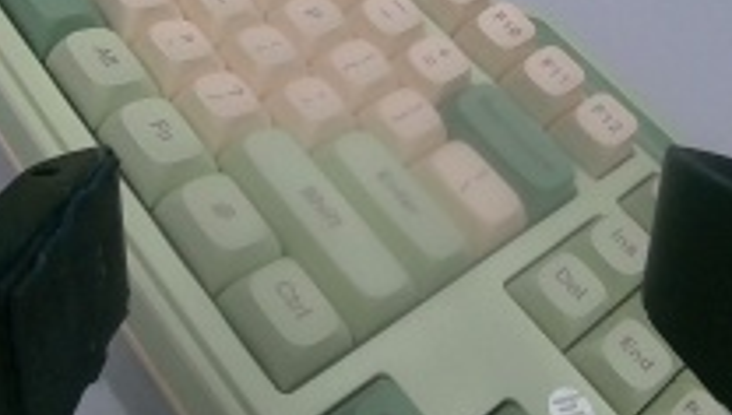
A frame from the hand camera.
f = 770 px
What is the distance between the camera and the keyboard located at (286,15)? 195mm.
What's the spatial distance between the spot at pixel (508,107) and the keyboard located at (286,15)? 61mm.
What depth does the camera see the spot at pixel (329,276) at? 155mm.
